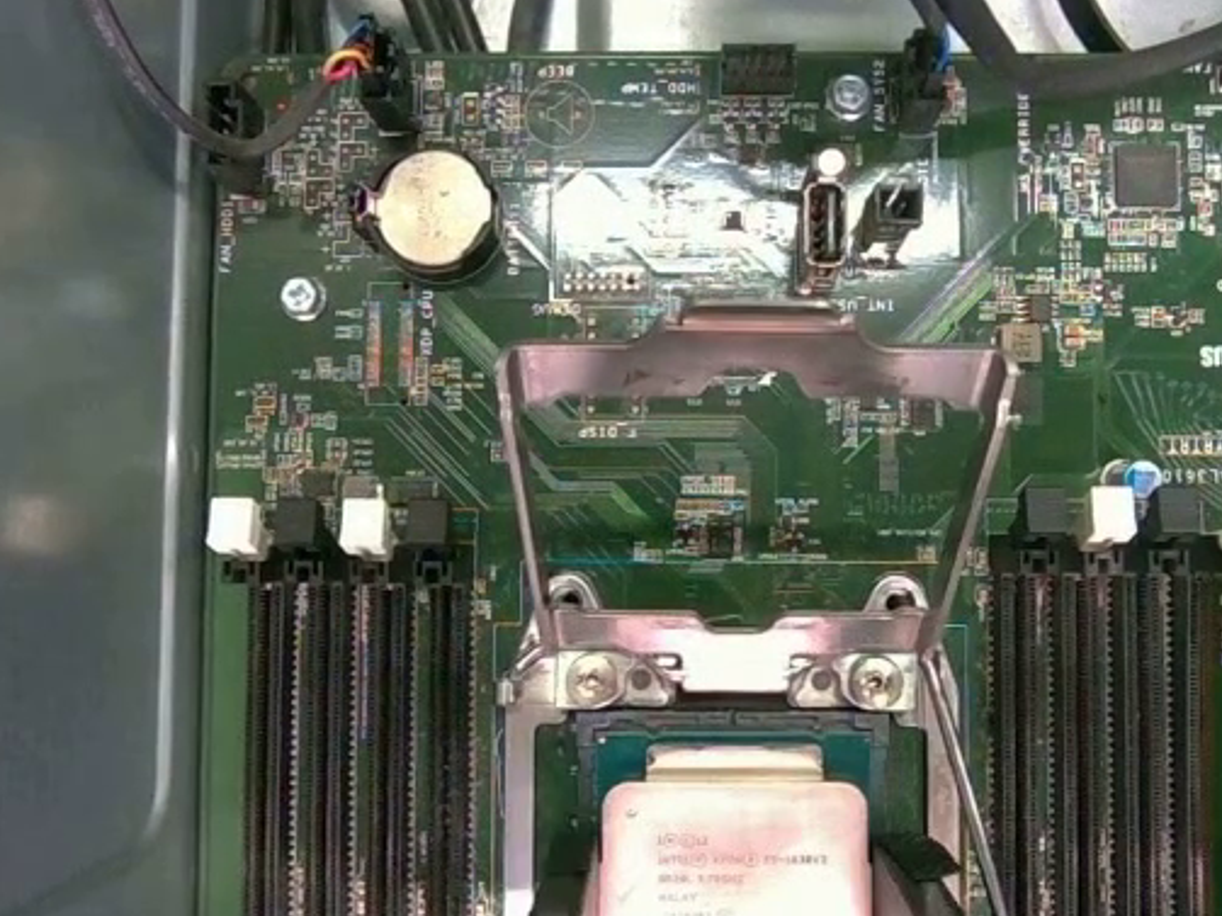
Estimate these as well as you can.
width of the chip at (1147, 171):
0.01 m
